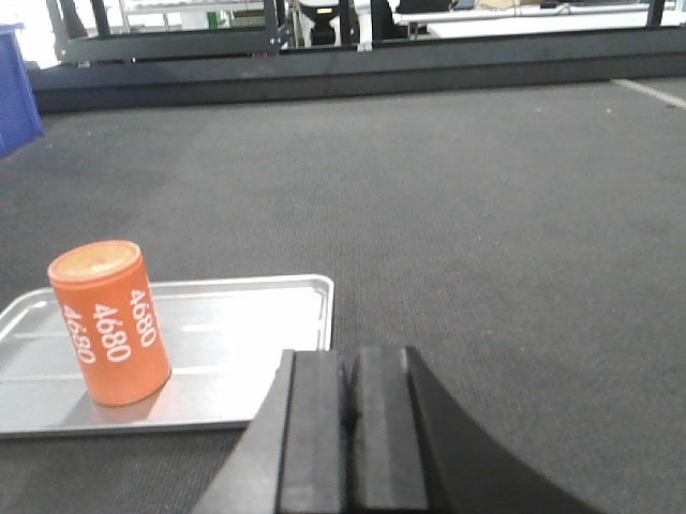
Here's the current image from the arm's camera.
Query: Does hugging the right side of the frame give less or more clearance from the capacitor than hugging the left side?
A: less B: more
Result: B
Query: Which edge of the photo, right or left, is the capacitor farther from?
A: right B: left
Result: A
